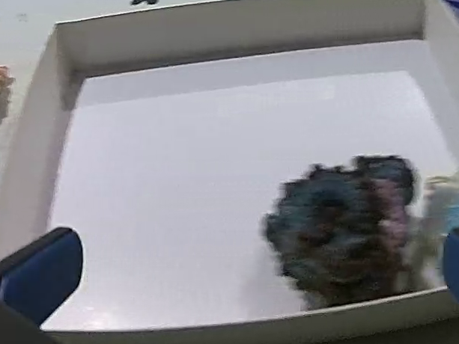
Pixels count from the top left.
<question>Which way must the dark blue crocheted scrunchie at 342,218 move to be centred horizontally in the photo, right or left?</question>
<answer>Left.</answer>
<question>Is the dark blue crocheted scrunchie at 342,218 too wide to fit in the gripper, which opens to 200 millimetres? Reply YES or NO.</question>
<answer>NO.</answer>
